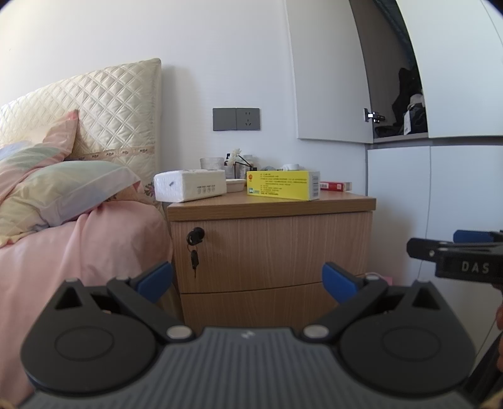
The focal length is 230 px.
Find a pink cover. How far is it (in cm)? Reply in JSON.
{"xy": [78, 251], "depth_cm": 24.1}
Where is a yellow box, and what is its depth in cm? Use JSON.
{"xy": [283, 185], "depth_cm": 44.4}
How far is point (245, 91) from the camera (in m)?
0.803
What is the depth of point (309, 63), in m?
0.792
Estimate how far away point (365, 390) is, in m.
0.035
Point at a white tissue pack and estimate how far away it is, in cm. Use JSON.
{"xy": [190, 186], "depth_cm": 43.2}
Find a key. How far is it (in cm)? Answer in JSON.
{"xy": [195, 238], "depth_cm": 38.1}
